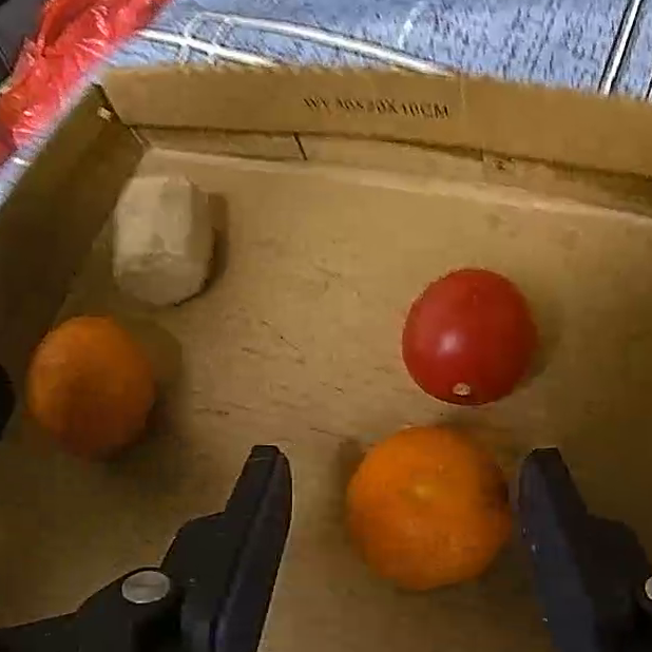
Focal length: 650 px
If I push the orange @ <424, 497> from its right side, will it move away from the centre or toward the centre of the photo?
Toward the centre.
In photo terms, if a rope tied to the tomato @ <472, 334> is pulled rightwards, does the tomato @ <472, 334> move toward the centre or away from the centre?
Away from the centre.
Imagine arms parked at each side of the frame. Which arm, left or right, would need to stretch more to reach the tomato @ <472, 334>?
Left.
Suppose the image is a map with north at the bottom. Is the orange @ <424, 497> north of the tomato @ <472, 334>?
Yes.
